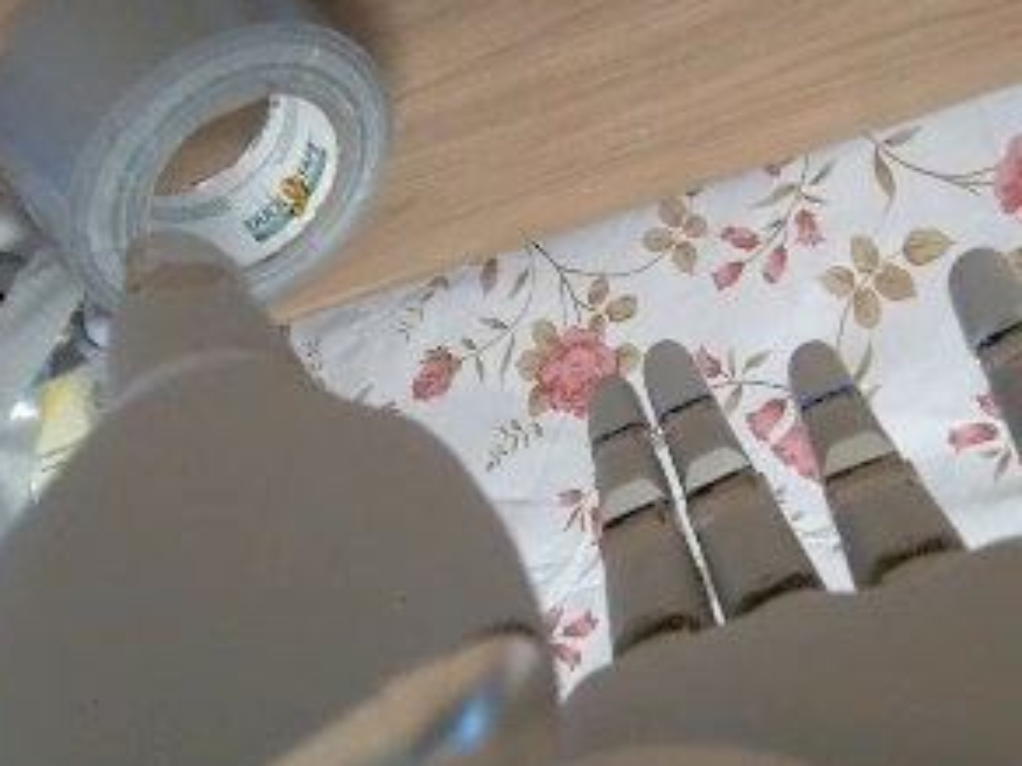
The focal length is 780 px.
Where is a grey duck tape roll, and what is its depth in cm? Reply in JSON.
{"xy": [176, 33], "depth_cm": 25.3}
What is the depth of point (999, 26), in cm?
37.3
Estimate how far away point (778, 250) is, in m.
0.47
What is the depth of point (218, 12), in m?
0.26
